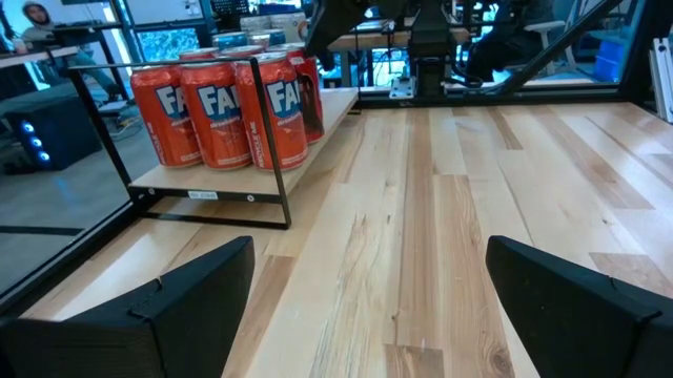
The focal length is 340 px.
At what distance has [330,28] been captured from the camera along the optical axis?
396 mm

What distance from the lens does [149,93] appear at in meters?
0.381

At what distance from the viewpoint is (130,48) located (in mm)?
3902

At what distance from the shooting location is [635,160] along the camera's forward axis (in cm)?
46.9

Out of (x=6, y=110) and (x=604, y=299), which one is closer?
(x=604, y=299)

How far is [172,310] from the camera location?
0.064m

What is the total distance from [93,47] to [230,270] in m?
4.419

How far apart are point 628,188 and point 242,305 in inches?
19.30

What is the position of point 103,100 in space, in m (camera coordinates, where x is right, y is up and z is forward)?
(-2.508, 0.985, 3.579)

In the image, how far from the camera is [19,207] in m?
2.133

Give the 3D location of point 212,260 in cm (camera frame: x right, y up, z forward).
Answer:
(-3.2, -1.7, 8.6)

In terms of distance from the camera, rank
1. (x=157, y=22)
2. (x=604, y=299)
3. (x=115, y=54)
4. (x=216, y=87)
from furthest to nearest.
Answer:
(x=157, y=22) > (x=115, y=54) > (x=216, y=87) > (x=604, y=299)

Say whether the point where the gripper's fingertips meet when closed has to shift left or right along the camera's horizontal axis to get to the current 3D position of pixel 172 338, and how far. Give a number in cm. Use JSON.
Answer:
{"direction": "left", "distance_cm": 4.2}

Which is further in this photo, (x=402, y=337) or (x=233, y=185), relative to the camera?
(x=233, y=185)

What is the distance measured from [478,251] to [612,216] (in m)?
0.164

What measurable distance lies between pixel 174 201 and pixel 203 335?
0.436 m

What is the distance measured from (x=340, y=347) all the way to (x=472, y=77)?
691 millimetres

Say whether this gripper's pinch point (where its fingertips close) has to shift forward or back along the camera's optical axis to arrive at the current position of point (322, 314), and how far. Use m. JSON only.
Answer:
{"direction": "forward", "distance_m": 0.174}

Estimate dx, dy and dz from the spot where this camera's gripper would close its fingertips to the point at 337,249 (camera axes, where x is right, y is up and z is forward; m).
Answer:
(-0.013, -0.040, 0.246)

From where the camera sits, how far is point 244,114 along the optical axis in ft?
1.238

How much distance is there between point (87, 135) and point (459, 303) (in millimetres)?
3465

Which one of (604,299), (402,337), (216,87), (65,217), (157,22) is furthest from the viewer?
(157,22)

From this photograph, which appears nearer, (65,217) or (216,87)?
(216,87)

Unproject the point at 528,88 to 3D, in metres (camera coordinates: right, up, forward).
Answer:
(0.416, 0.230, 0.746)

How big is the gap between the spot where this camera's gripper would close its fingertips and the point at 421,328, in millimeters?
183

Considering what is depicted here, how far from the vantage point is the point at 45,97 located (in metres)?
2.717

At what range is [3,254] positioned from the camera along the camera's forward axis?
1.689 metres
